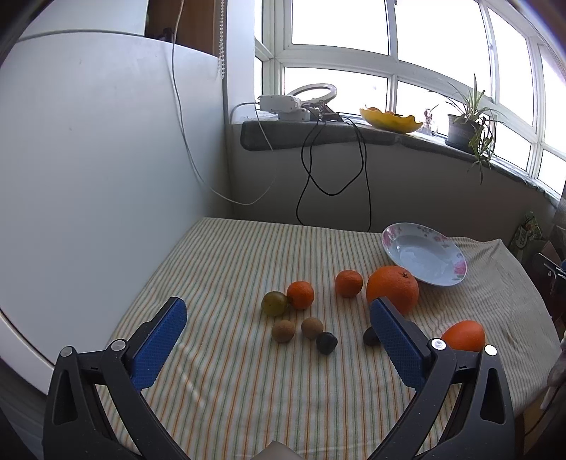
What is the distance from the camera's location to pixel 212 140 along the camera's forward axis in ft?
1.579

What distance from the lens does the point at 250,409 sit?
162mm

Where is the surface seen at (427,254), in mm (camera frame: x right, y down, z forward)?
(290, 37, 352)

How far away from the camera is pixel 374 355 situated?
20.7 centimetres

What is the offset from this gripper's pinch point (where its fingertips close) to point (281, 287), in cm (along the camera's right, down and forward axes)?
(0.4, 4.1, 18.0)

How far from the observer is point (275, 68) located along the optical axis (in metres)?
0.978

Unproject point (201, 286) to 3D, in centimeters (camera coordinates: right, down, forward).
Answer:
(-11.6, 7.6, 30.8)

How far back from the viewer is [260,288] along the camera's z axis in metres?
0.308

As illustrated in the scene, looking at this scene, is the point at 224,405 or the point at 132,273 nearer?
the point at 224,405

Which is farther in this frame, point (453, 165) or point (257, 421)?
point (453, 165)

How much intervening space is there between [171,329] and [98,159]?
9.40 inches

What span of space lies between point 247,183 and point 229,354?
49.4 centimetres

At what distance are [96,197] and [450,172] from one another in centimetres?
81.3

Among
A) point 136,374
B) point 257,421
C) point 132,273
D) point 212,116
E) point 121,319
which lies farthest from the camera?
point 212,116

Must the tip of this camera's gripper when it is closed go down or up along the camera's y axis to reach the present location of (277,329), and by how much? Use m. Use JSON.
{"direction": "down", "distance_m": 0.071}

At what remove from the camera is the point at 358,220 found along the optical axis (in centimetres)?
63.1

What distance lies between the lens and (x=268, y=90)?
1043 millimetres

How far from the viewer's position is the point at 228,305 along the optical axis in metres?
0.279

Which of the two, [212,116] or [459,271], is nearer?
[459,271]

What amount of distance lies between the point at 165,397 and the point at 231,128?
0.604 m

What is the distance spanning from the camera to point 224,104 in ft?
1.664

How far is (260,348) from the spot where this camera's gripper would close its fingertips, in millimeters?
134

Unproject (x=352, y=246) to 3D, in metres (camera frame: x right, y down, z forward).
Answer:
(0.136, 0.020, 0.386)

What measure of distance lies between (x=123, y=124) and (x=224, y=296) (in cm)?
28.5

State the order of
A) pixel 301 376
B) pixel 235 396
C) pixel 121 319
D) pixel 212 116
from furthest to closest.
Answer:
1. pixel 212 116
2. pixel 121 319
3. pixel 301 376
4. pixel 235 396

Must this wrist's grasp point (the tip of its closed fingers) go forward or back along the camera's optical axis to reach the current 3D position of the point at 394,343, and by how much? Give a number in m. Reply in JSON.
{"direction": "back", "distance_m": 0.055}

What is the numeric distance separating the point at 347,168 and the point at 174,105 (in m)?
0.447
